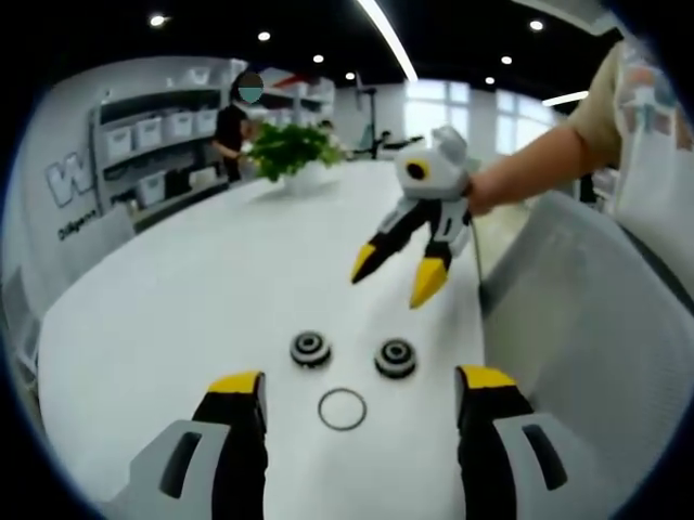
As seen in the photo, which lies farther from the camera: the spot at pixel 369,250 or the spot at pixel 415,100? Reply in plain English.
The more distant is the spot at pixel 415,100.
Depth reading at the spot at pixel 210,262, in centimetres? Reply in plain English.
41.9 centimeters.
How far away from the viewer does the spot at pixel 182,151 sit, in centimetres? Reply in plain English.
That's 178.4 centimeters.
